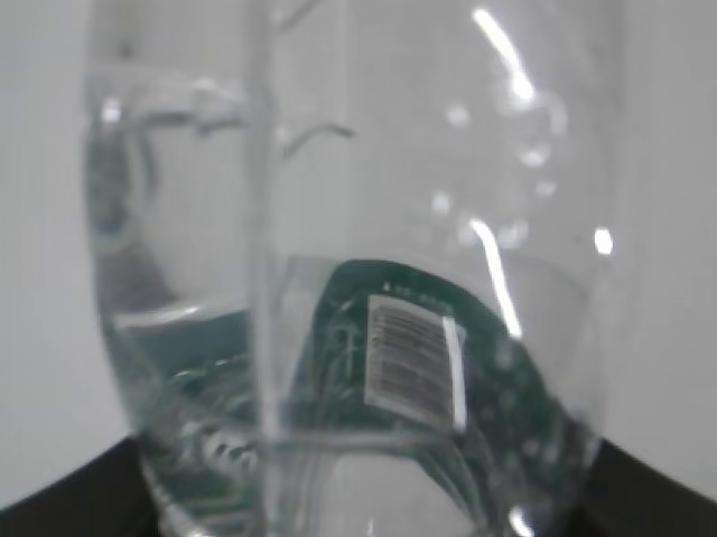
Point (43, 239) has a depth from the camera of 12.0 in.
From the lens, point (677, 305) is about 11.3 in away.
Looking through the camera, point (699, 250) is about 11.2 in away.
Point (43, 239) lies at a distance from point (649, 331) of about 13.0 in.
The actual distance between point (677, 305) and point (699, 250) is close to 1.2 in.
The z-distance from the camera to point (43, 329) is 12.1 in.
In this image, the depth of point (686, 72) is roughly 11.5 in.
